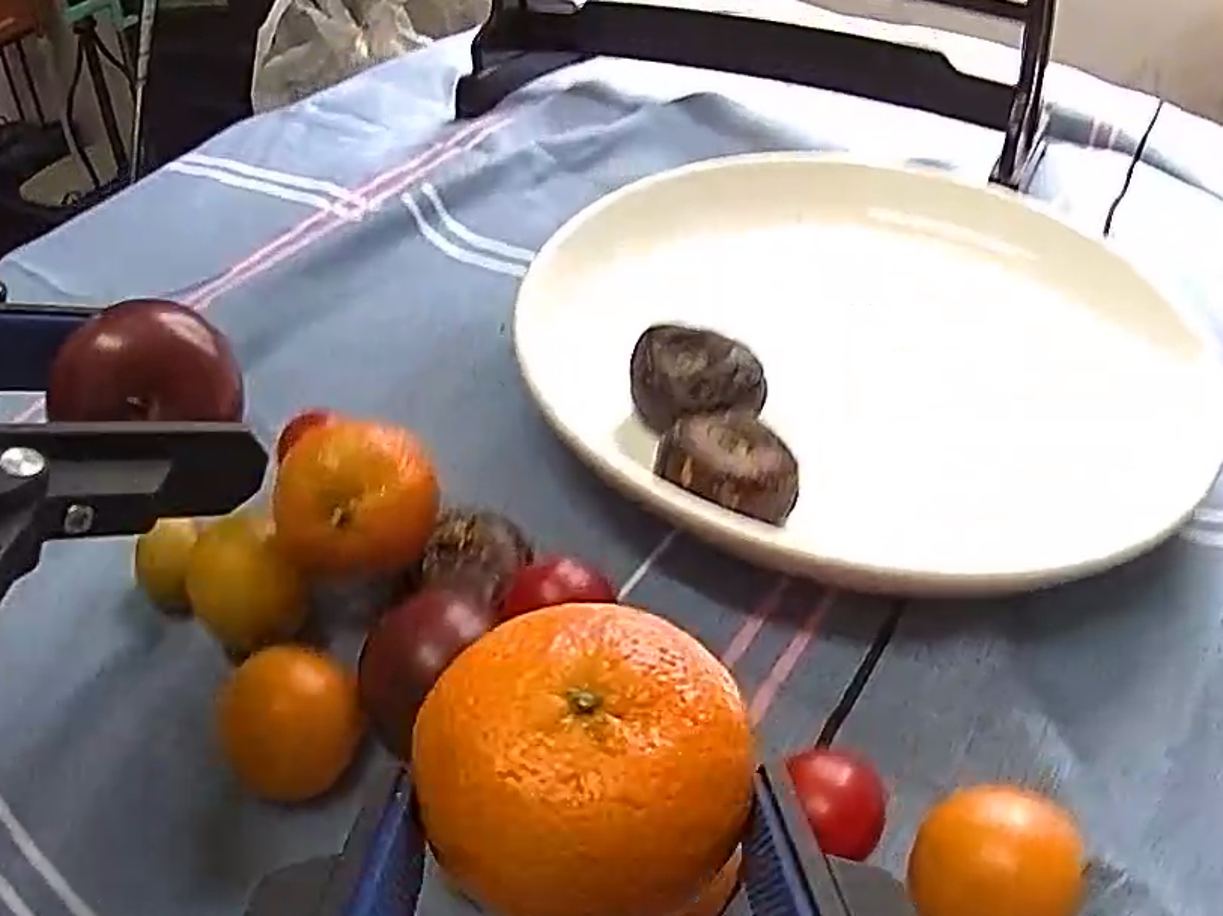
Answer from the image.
To end up at the orange @ (582, 749), does the plate @ (993, 403) have to move farther from the camera or closer to it?
(1) closer
(2) farther
(1) closer
To bring the plate @ (993, 403) to the orange @ (582, 749), should the robot move it toward the left or the right side of the image?
(1) right
(2) left
(2) left
is the orange @ (582, 749) less than 8 centimeters across
(1) Yes
(2) No
(1) Yes
Measured from the plate @ (993, 403), is the orange @ (582, 749) up or down in the camera frame?
(1) down
(2) up
(1) down
